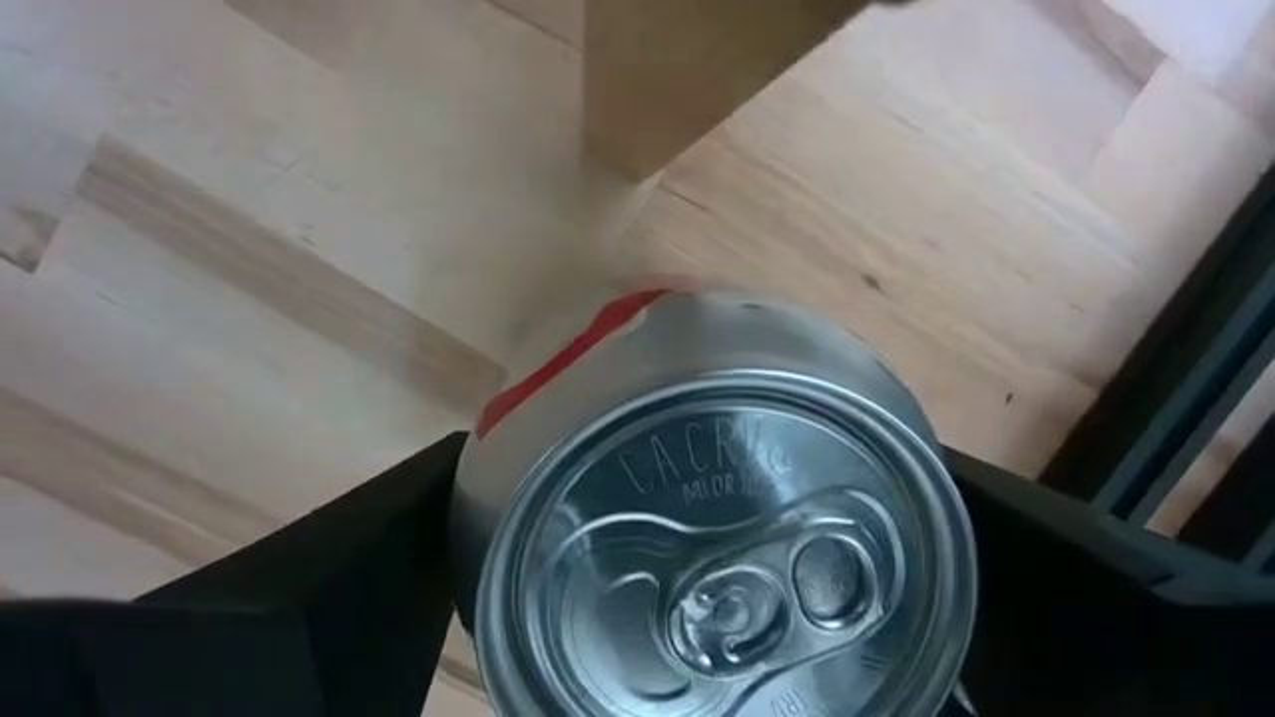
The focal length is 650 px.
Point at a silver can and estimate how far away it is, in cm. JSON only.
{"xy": [714, 540], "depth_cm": 7.5}
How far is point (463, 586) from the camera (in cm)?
7.7
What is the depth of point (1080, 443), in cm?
19.6
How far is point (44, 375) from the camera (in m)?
0.173
